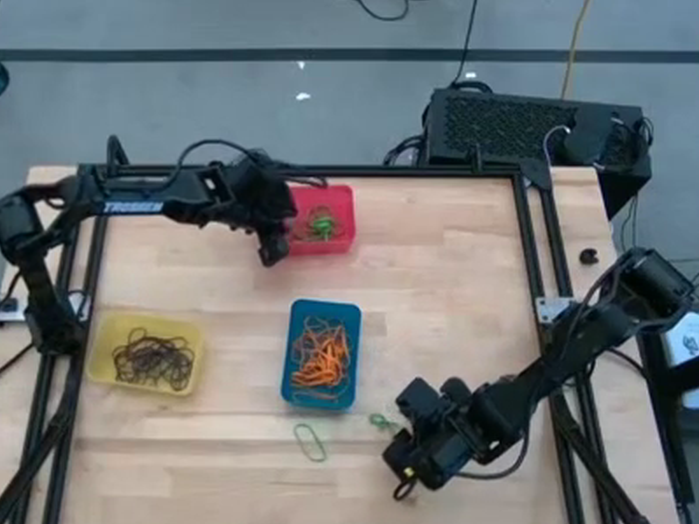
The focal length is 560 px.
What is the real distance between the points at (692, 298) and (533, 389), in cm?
21.1
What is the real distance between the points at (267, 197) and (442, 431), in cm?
46.2
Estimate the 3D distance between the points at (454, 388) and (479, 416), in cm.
17.7
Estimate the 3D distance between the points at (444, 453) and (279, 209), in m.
0.461
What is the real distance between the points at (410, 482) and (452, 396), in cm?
15.1
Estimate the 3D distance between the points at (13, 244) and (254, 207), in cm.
37.9
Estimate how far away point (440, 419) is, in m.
0.819
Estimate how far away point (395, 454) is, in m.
0.826
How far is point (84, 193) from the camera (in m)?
0.714
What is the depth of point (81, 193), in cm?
71.3
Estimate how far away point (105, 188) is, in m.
0.744
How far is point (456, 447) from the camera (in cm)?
73.1
